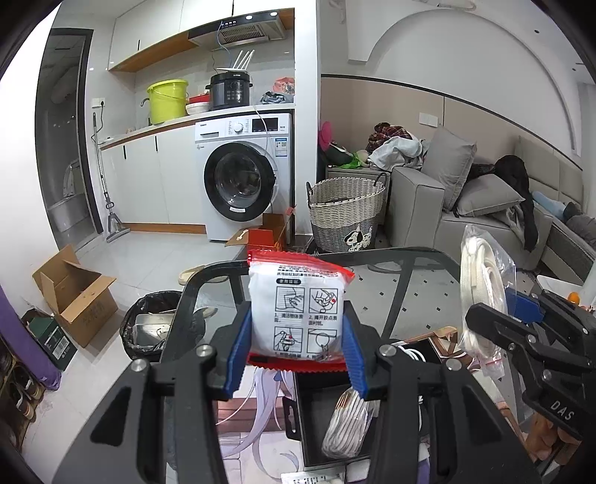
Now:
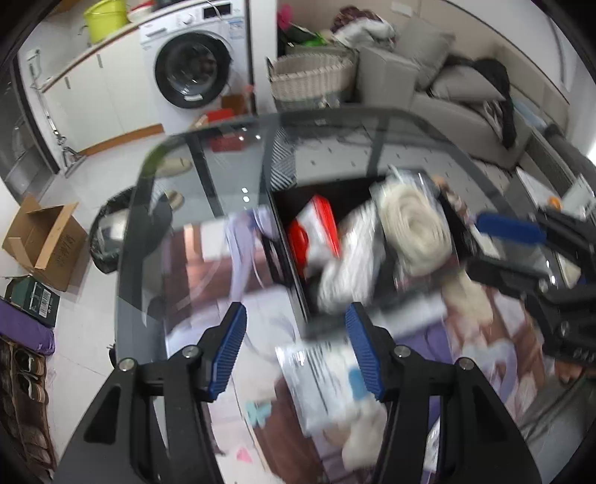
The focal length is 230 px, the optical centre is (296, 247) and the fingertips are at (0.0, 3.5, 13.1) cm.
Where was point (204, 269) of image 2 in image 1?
[232, 406]
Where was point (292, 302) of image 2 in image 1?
[300, 444]
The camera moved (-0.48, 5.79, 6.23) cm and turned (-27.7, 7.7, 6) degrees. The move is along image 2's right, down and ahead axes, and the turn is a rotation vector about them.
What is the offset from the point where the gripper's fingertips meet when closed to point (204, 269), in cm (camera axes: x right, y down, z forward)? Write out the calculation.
Same point in image 1: (232, 406)
Lens distortion: too large to triangulate
Estimated depth: about 23.0 cm
Right of the camera: about -9.8 cm
Down from the camera: about 2.4 cm
Offset = (right, down, depth) - fingertips = (-9.8, 2.4, 23.0) - (0.0, 3.5, 13.1) = (-9.8, -1.1, 9.9) cm
Would the fingertips close on that exact spot? no
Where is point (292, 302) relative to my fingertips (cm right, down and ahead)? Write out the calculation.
Same point in image 1: (300, 444)
Lens distortion: too large to triangulate
Estimated depth: about 19.6 cm
Right of the camera = (x - centre x) * depth / focal length = (292 - 296) * 19.6 / 230 = -0.3 cm
Down from the camera = (y - centre y) * depth / focal length = (302 - 247) * 19.6 / 230 = 4.7 cm
Offset = (right, down, depth) - fingertips = (-0.3, 4.7, 19.6) - (0.0, 3.5, 13.1) = (-0.3, 1.2, 6.5) cm
Would the fingertips close on that exact spot? no
